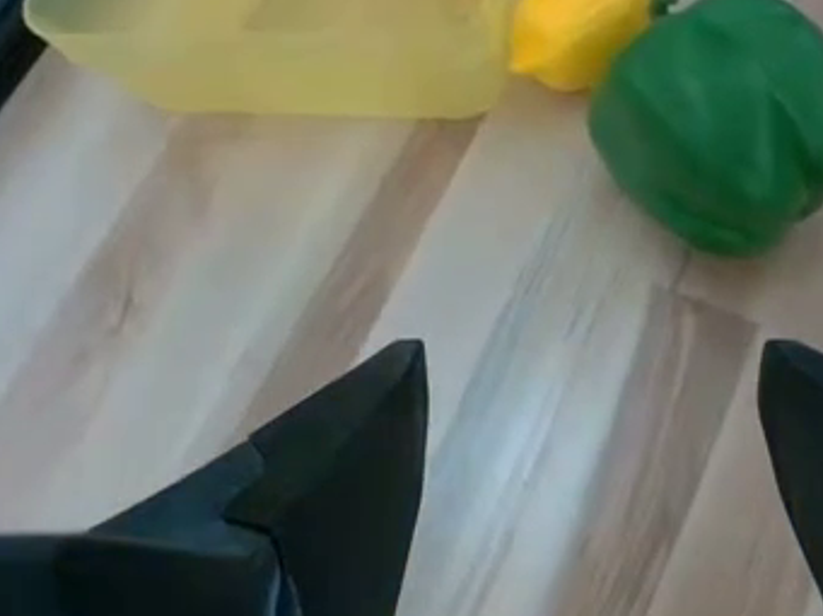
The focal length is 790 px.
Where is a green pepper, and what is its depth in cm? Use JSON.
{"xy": [725, 112], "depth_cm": 23.3}
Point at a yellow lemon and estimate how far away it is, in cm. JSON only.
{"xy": [587, 6], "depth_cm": 28.6}
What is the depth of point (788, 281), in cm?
28.0
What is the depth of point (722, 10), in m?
0.245
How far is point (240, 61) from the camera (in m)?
0.296
